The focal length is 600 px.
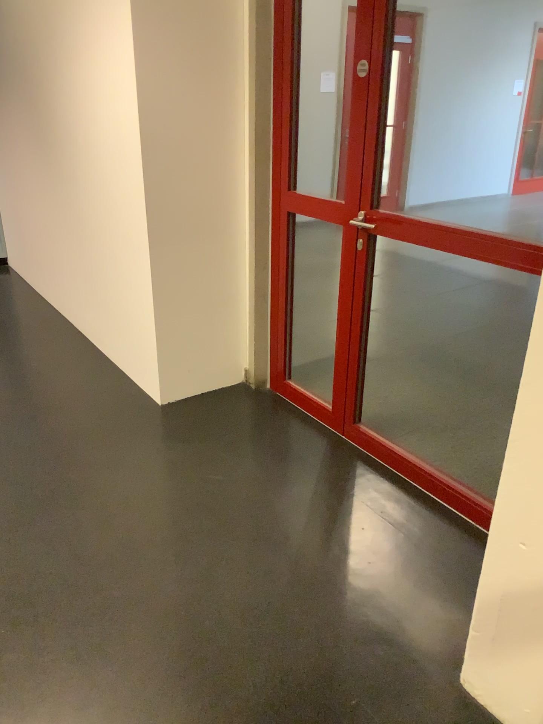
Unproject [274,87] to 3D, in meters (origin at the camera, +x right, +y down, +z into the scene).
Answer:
(0.02, -1.19, 2.68)

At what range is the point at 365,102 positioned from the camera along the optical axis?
226cm

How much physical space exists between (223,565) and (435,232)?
1433 millimetres

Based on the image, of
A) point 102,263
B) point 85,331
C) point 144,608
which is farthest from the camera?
point 85,331

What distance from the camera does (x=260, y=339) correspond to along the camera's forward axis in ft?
10.8

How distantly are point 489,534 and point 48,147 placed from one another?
11.3ft

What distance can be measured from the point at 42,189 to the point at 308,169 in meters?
1.85

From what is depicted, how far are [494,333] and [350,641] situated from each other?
2896 mm

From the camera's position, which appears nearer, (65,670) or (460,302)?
(65,670)

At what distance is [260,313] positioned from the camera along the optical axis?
3238 mm

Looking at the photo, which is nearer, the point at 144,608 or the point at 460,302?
the point at 144,608

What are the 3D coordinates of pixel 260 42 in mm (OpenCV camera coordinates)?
(-47, -1427, 2744)

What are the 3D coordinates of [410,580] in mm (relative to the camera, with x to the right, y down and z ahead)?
(476, 768, 2039)

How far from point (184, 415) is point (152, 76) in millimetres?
1597

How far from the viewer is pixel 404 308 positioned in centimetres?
461

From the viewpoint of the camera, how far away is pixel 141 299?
123 inches

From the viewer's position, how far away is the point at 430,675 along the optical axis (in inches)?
67.1

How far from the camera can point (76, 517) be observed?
7.62 feet

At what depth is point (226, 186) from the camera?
9.77ft

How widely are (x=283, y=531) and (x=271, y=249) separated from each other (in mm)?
1393

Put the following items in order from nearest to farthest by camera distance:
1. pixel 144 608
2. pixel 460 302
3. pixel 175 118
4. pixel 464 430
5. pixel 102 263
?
pixel 144 608
pixel 175 118
pixel 464 430
pixel 102 263
pixel 460 302

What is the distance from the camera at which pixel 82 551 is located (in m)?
2.15

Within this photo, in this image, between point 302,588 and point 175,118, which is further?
point 175,118
